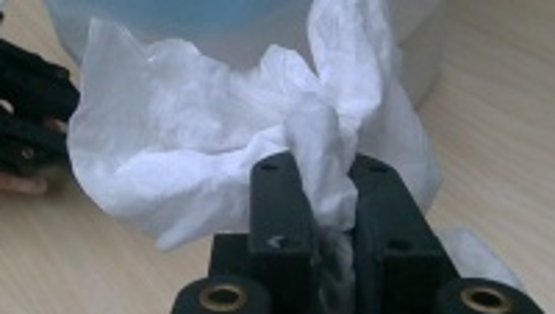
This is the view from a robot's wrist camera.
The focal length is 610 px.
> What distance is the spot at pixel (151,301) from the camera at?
30.9 centimeters.
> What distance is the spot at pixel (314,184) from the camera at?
9.2 centimeters.
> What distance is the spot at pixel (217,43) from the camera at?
22.2 centimeters.
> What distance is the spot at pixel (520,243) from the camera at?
29.7 centimeters.
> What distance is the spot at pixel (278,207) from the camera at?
8.6 centimeters.
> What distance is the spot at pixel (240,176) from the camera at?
10.7 centimeters.
